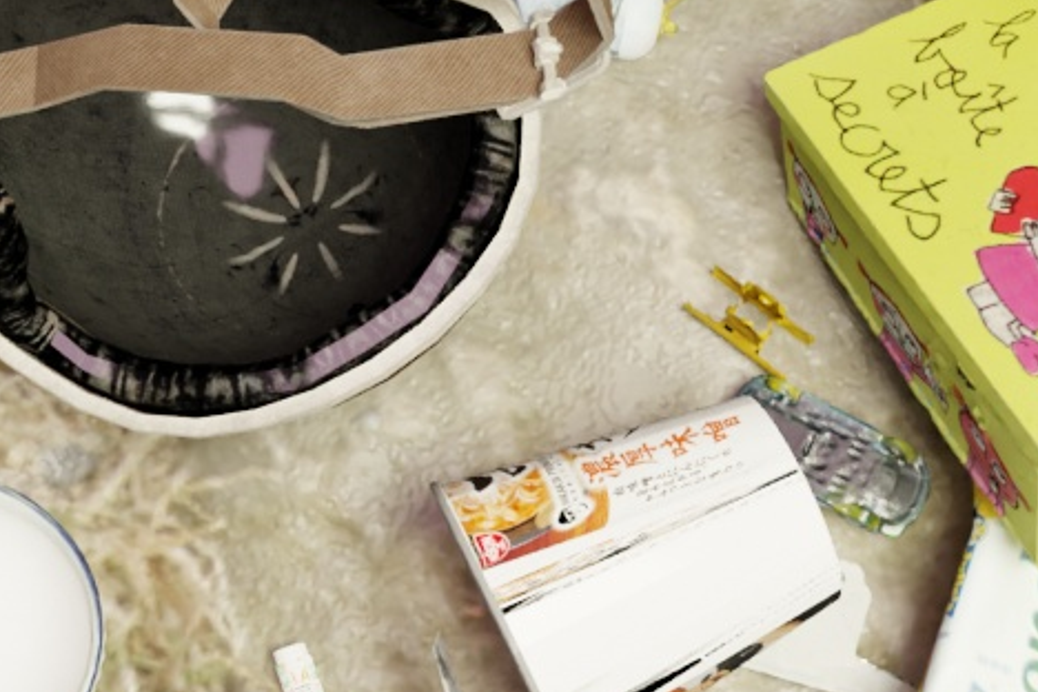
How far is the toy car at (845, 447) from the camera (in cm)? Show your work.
Endpoints: (738, 392), (929, 495)
True size ≈ 8.8 cm
Apparent size = √((929 − 738)² + (495 − 392)²) = 217 px
Focal length ≈ 2040 px
Distance from the camera = focal length × true size ÷ apparent size = 2040 × 8.8 ÷ 217 = 82.7 cm
